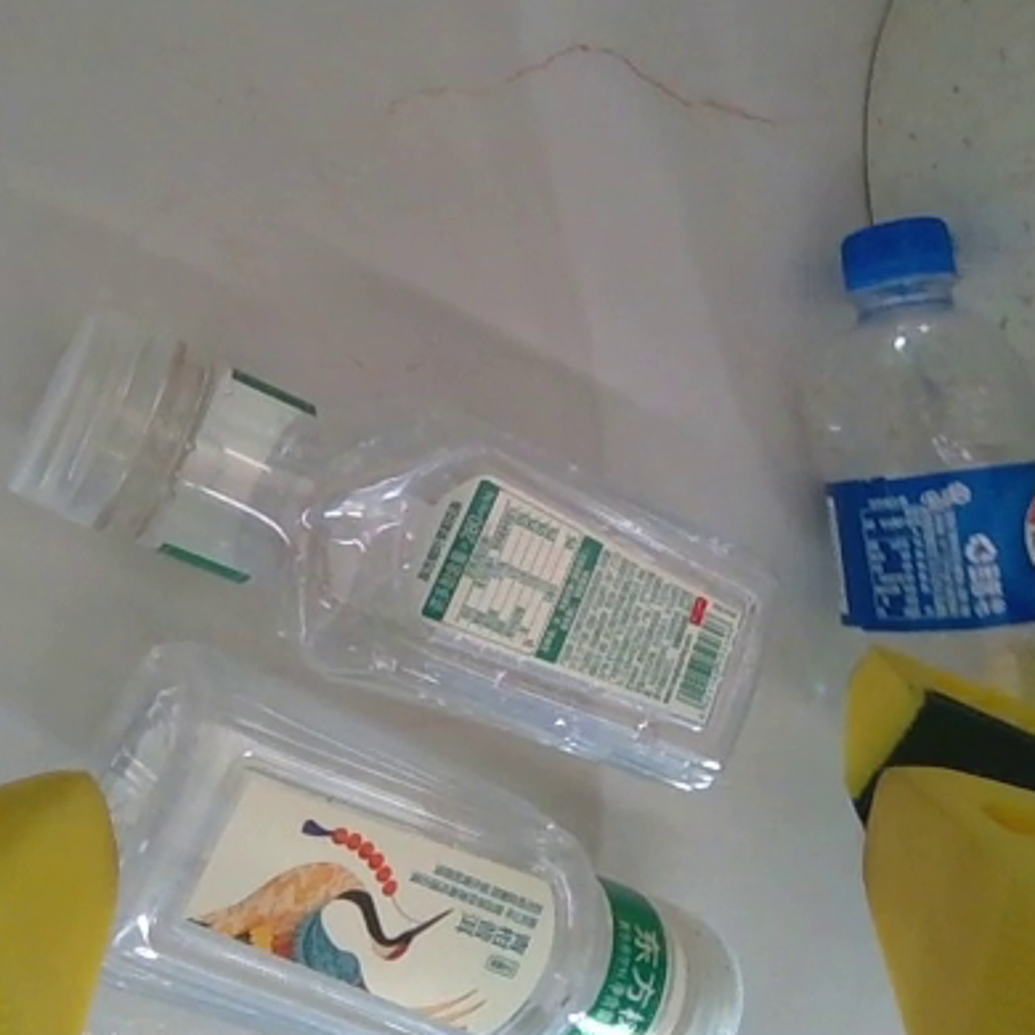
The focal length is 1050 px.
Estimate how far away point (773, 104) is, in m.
0.313
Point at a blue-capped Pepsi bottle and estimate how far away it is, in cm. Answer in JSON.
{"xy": [922, 410], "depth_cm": 28.8}
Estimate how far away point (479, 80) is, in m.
0.269
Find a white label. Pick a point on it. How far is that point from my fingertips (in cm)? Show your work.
Where the fingertips would meet: at (488, 824), depth ≈ 9.4 cm
White label: at (431, 927), depth ≈ 19.5 cm
Forward = object depth - fingertip depth = 19.5 - 9.4 = 10.1 cm
Right of the fingertips ≈ -0.9 cm
Down from the fingertips ≈ 5.7 cm
Straight-line distance = sqrt(forward^2 + right^2 + down^2) = sqrt(10.1^2 + (-0.9)^2 + 5.7^2) = 11.6 cm
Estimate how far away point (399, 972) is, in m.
0.192
